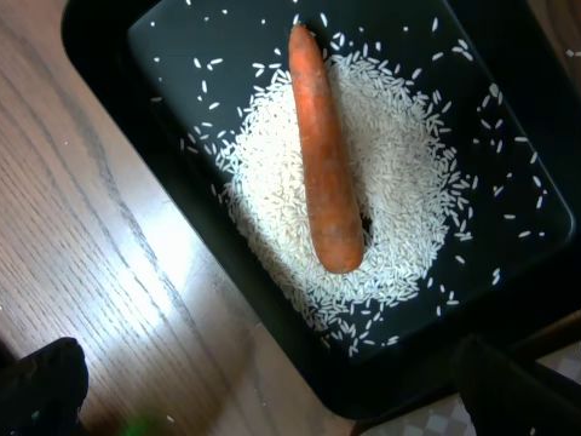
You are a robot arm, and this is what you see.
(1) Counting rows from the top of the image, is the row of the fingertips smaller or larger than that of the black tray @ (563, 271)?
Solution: larger
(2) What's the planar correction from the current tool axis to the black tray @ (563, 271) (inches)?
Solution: 6.6 in to the right / 2.0 in down
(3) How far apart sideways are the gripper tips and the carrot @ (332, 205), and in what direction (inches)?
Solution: 1.4 in to the right
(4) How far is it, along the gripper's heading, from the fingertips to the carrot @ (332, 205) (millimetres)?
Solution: about 121 mm
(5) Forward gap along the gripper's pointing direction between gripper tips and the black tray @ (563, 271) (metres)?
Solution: about 0.115 m
